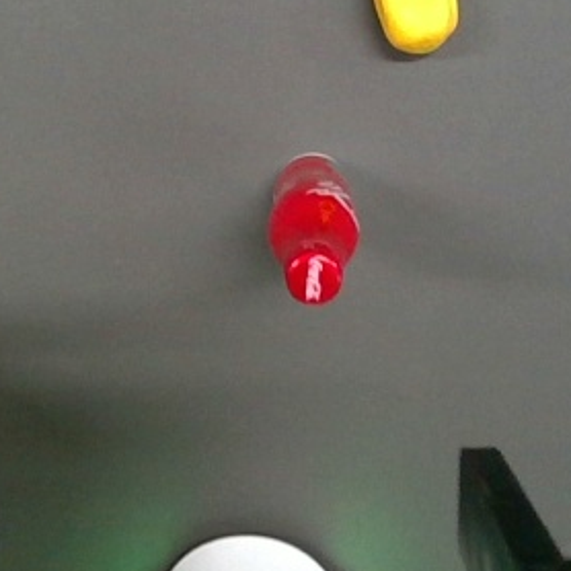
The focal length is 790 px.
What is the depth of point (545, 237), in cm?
56.3
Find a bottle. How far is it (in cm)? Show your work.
Pixel: (313, 220)
Opposite edges: (270, 229), (358, 229)
Size in the image = 358 - 270 = 88 px
Physical size ~ 4.8 cm
Distance from the camera = focal length * physical size / size in the image = 790 * 4.8 / 88 = 43.1 cm
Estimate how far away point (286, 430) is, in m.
0.603
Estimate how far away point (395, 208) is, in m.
0.561
